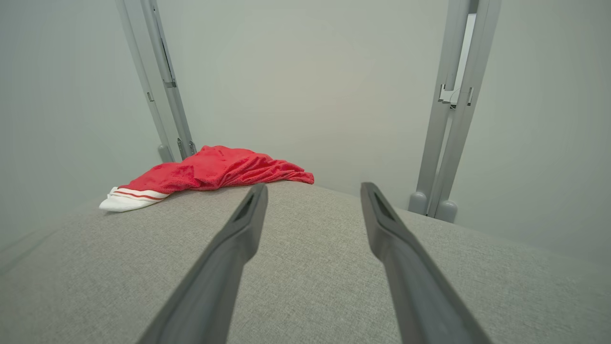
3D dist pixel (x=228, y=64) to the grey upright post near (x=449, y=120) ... 0.68 m
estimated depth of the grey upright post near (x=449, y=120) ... 0.51 m
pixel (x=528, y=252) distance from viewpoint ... 0.26 m
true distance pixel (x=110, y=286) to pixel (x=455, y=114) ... 0.63 m
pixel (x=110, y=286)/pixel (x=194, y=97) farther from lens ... Pixel (x=194, y=97)
